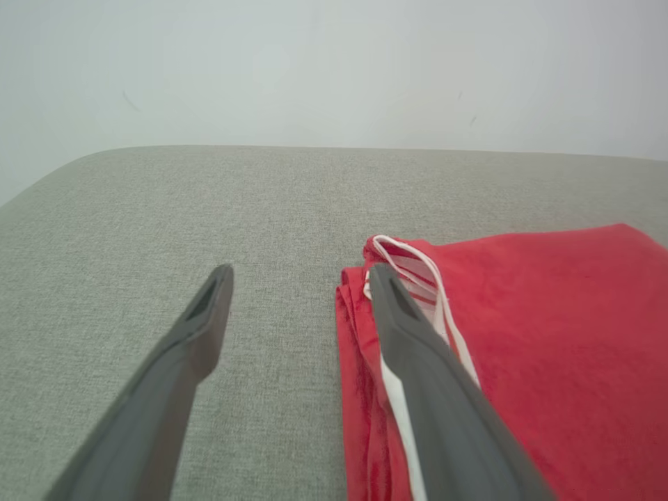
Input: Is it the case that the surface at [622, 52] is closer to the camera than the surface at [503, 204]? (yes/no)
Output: no
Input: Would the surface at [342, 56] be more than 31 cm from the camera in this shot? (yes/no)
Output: yes
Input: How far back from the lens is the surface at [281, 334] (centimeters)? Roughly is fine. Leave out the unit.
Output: 19
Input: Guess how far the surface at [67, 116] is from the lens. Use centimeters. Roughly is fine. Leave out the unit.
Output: 55
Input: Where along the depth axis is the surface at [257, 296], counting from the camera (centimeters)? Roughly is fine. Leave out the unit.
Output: 21
